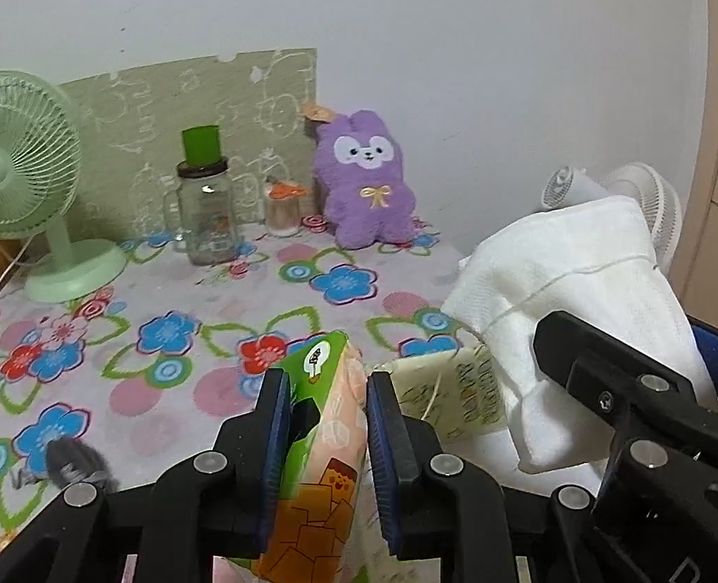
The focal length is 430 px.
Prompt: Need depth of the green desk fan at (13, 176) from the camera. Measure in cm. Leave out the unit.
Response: 35.1

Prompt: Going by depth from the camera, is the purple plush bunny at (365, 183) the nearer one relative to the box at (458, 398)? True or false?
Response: false

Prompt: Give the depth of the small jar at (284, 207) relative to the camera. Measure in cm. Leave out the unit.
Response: 62.0

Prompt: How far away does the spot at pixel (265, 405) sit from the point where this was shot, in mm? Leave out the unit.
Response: 99

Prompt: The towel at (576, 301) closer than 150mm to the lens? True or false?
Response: true

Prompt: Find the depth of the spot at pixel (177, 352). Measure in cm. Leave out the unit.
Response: 41.1

